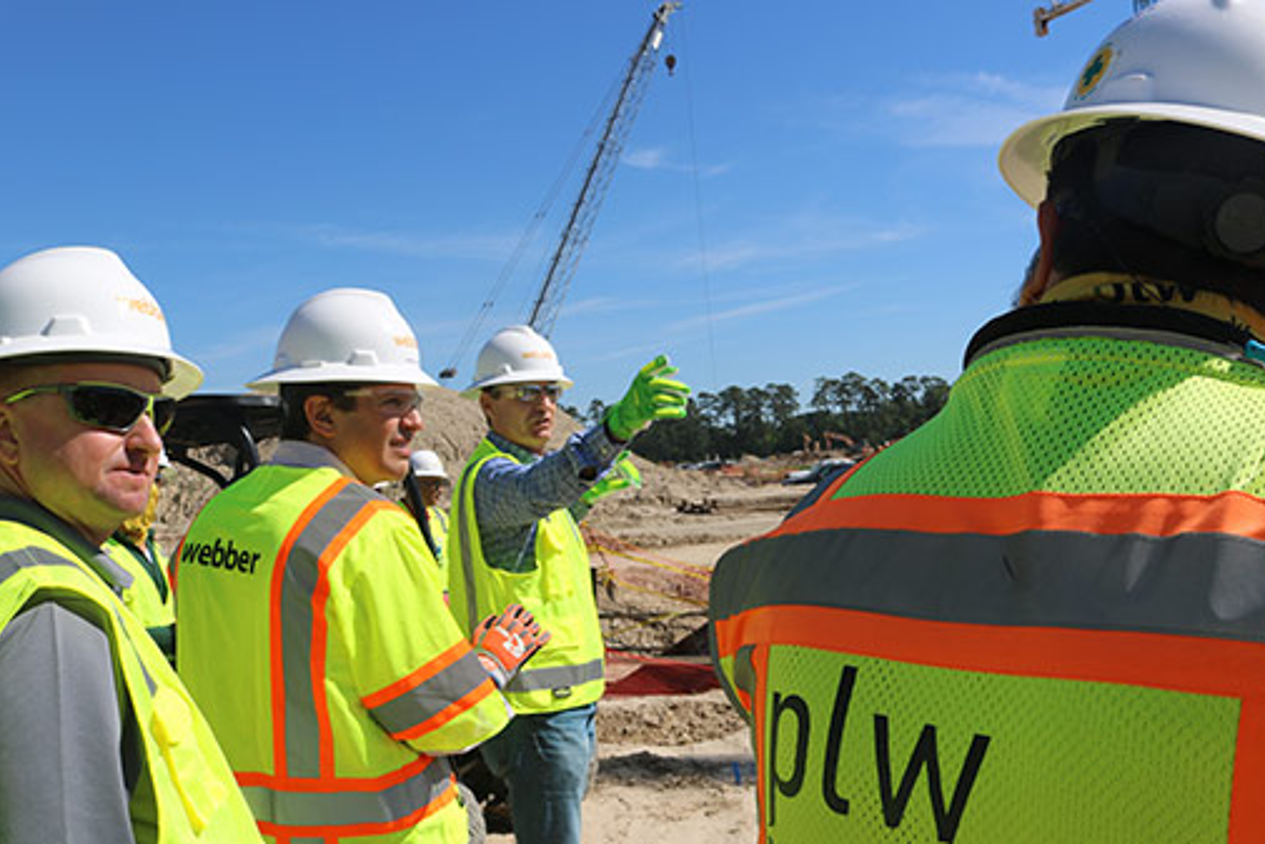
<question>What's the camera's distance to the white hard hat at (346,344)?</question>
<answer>Around 170.1 centimeters.</answer>
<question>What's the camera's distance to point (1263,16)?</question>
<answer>Around 84.3 centimeters.</answer>
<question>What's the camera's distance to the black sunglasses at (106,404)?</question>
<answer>Around 116.4 centimeters.</answer>
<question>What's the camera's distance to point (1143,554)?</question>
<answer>Around 70.7 centimeters.</answer>
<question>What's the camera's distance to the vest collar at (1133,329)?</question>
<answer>Around 76.1 centimeters.</answer>
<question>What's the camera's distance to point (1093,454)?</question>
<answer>Around 74.5 centimeters.</answer>
